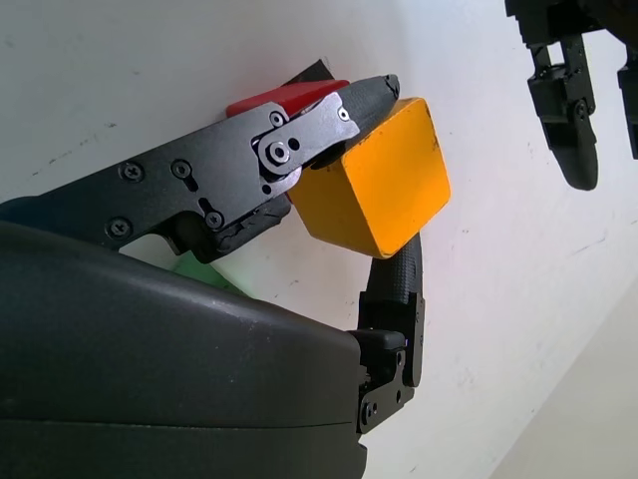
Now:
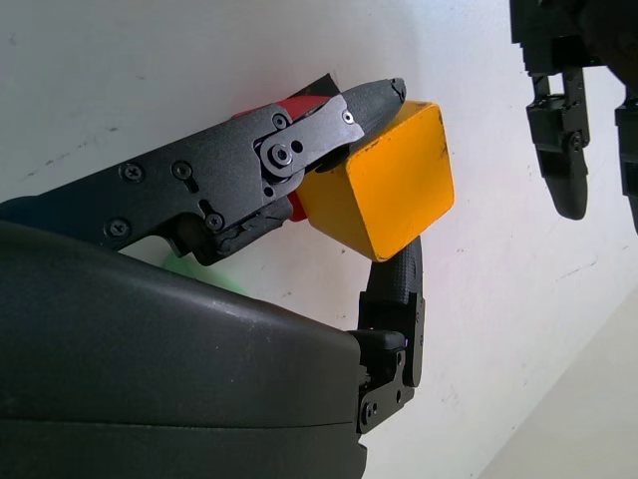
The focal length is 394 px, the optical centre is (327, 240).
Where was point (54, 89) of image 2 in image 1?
[50, 91]
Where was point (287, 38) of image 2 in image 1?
[276, 28]
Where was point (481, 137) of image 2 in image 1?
[479, 117]
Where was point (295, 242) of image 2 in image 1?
[298, 232]
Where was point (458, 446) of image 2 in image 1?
[476, 431]
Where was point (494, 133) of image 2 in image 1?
[492, 112]
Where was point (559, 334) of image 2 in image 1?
[573, 314]
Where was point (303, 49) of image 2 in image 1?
[293, 38]
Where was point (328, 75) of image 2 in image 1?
[320, 61]
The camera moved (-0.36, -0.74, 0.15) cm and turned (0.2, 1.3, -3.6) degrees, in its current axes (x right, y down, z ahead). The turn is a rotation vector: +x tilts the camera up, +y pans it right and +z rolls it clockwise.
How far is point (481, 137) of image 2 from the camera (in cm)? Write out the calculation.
Match in image 1: (479, 117)
Lens distortion: small
With the camera's turn undone = (479, 117) rotated by (-0.2, -1.3, 3.6) degrees = (476, 129)
Shift in y = 129 - 137 = -8 px, too small to triangulate
Depth: about 31.3 cm
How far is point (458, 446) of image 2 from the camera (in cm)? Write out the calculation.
Match in image 1: (476, 431)
Lens distortion: small
With the camera's turn undone = (476, 431) rotated by (-0.2, -1.3, 3.6) degrees = (454, 440)
Shift in y = 440 - 446 = -6 px, too small to triangulate
Depth: about 48.9 cm
